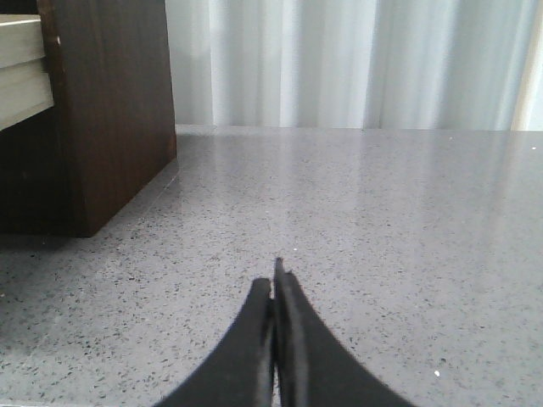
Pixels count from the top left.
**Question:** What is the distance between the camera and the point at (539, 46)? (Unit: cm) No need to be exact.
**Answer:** 70

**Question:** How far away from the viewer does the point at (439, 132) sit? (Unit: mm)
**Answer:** 753

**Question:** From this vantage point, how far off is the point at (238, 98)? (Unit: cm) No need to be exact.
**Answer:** 77

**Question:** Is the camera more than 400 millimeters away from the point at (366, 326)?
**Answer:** no

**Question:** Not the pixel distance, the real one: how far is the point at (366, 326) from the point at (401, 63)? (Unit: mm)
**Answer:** 589

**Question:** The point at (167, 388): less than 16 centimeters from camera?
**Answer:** no

